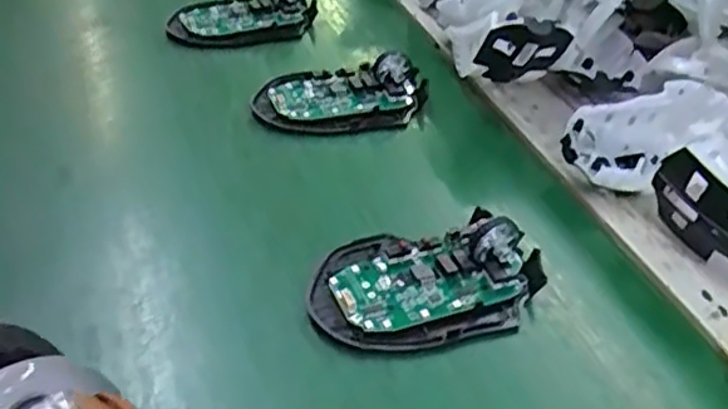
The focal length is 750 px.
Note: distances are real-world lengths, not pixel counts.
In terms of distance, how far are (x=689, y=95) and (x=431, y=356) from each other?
0.802ft

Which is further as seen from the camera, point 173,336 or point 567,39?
point 567,39

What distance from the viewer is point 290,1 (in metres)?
0.56

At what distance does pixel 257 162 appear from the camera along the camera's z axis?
420 mm

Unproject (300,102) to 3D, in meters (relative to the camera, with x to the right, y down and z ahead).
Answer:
(-0.040, -0.064, 0.467)

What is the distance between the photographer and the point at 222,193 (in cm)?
39.8

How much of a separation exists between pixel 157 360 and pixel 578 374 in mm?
185

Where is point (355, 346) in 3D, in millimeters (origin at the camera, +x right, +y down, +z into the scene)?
(-4, 63, 332)

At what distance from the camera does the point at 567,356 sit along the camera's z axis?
1.127ft

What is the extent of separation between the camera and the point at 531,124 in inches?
19.28

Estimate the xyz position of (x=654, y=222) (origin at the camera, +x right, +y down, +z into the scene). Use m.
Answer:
(0.161, 0.010, 0.418)

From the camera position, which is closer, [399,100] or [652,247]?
[652,247]

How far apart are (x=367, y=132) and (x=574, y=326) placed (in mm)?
181

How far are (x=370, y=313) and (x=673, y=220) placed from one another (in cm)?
18.3

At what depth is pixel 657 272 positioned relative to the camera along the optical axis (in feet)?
1.28

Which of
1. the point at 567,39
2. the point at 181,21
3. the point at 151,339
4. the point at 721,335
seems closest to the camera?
the point at 151,339

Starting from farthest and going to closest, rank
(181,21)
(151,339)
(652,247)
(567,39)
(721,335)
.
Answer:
(181,21) > (567,39) > (652,247) > (721,335) > (151,339)

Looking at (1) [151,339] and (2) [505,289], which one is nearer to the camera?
(1) [151,339]

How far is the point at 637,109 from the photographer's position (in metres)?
0.45

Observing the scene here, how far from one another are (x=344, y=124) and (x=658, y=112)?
19.1cm

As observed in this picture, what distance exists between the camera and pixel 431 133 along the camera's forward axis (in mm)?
494

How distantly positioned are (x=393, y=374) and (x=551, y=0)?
29.2cm

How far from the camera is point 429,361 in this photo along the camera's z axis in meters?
0.33
